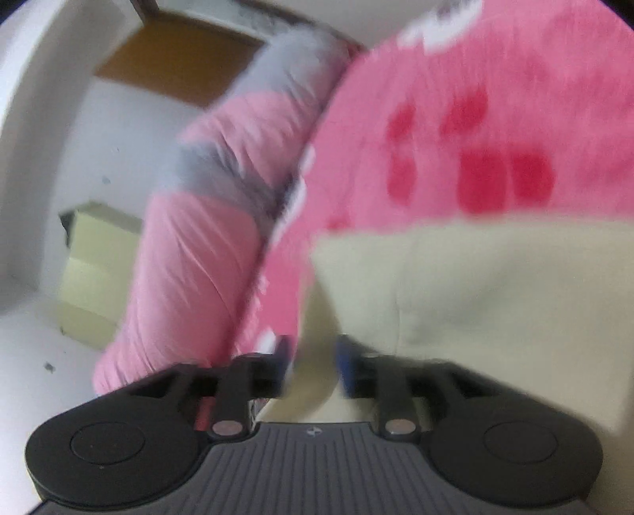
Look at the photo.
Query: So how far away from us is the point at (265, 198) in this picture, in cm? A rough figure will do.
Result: 55 cm
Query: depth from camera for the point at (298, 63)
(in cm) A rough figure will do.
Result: 50 cm
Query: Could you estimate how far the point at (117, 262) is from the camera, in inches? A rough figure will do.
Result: 69 in
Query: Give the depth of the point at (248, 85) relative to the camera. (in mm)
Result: 565 mm
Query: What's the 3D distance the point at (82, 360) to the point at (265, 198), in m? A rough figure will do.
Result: 2.18 m
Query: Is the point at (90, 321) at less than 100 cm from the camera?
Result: no
